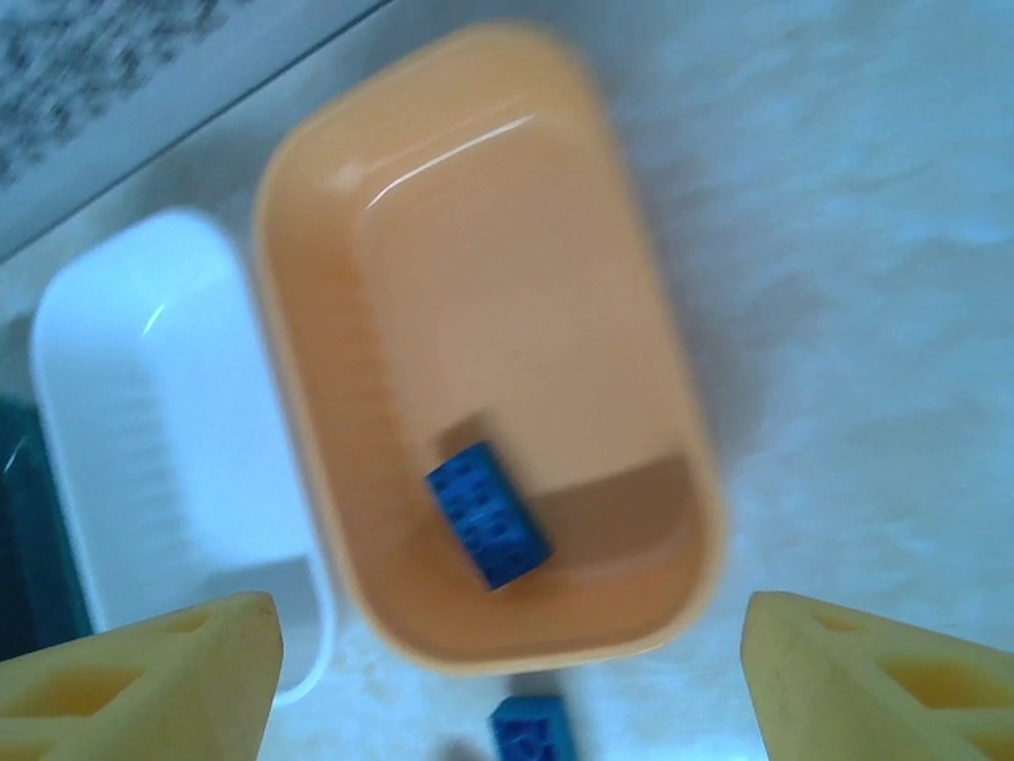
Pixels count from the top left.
Would it be a mistake to say the shallow orange plastic bin seen at (460,286) is bigger than the small blue plastic brick seen at (487,516)? no
Suppose the right arm holds the shallow orange plastic bin seen at (460,286) and the left arm holds the small blue plastic brick seen at (487,516), each across its width. Which arm has its fingers closer together, left arm or right arm? left arm
